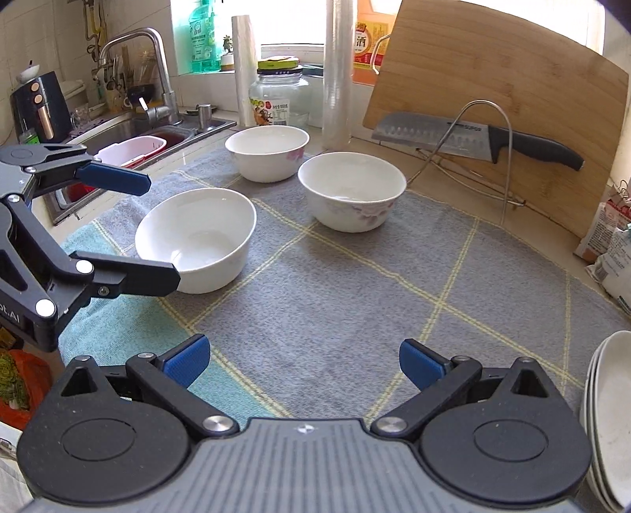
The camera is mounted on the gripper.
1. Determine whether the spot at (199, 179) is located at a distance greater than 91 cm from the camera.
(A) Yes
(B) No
B
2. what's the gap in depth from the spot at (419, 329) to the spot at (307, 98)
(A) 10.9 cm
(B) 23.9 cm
B
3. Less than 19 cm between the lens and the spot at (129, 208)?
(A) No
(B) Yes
A
